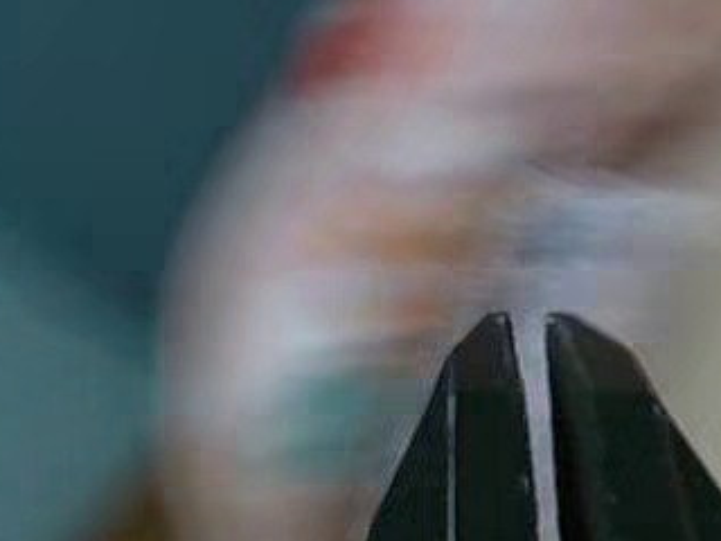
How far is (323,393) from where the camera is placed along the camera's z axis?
346 mm

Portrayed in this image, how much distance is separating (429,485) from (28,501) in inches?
36.12

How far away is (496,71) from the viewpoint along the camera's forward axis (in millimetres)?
355

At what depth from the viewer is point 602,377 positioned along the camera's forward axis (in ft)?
0.281

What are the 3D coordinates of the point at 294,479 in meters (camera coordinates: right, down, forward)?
(-0.023, 0.076, 0.342)

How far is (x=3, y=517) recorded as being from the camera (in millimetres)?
912

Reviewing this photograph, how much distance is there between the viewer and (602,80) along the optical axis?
12.93 inches

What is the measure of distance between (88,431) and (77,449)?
0.065 feet

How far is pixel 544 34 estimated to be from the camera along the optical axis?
1.132ft

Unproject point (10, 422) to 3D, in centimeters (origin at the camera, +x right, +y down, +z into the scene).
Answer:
(-32.9, 14.3, 90.8)

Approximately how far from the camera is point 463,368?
0.294 ft

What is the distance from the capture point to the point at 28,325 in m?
0.905

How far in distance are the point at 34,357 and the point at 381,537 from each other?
2.925 feet

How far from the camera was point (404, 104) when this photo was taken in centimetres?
39.2

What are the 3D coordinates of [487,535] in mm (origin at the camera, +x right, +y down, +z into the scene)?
(10, 21, 71)
